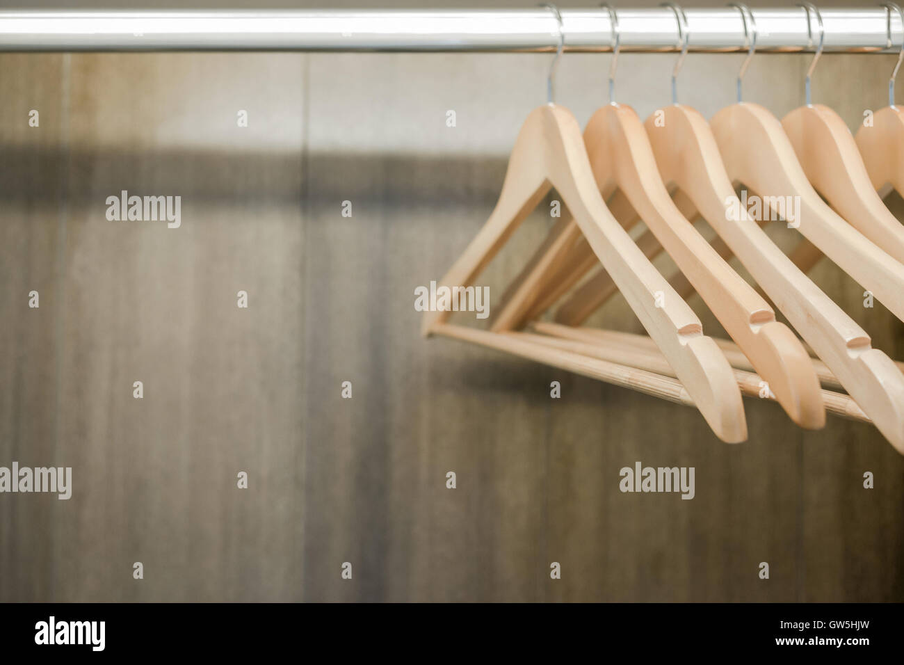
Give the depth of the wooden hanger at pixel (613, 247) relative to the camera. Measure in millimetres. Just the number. 496
